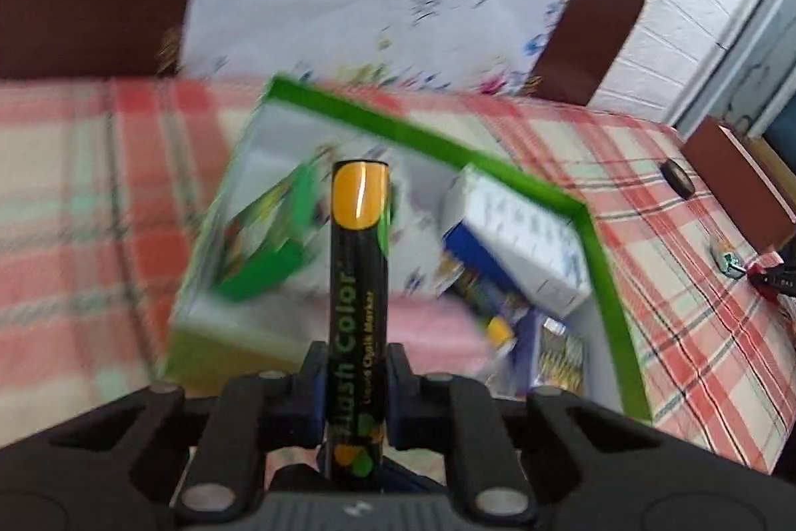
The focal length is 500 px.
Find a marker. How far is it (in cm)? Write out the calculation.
Location: (361, 207)
Endpoints: (330, 323), (385, 325)
Apparent size = √((385 − 330)² + (325 − 323)²) = 55 px
Real size ≈ 1.3 cm
Distance from the camera = focal length × real size ÷ apparent size = 500 × 1.3 ÷ 55 = 11.8 cm
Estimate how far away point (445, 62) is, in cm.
54.9
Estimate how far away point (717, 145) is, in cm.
76.4
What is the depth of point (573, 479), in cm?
6.5
